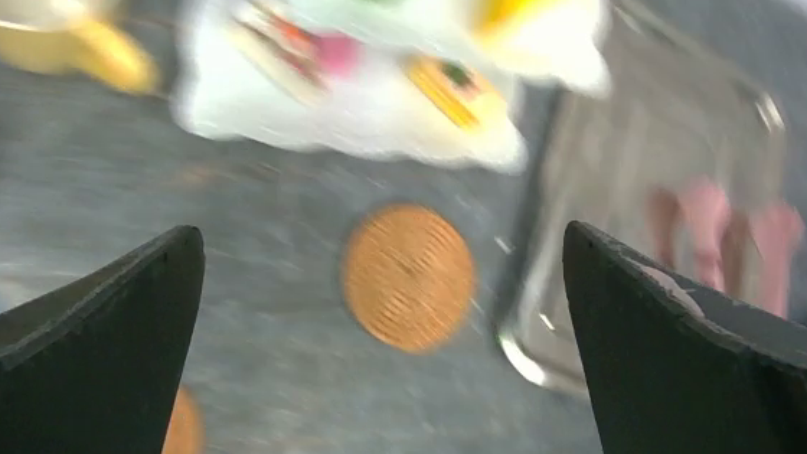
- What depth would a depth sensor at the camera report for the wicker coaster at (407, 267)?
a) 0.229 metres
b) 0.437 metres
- b
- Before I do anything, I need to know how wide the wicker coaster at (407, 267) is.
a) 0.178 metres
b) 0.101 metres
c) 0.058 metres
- b
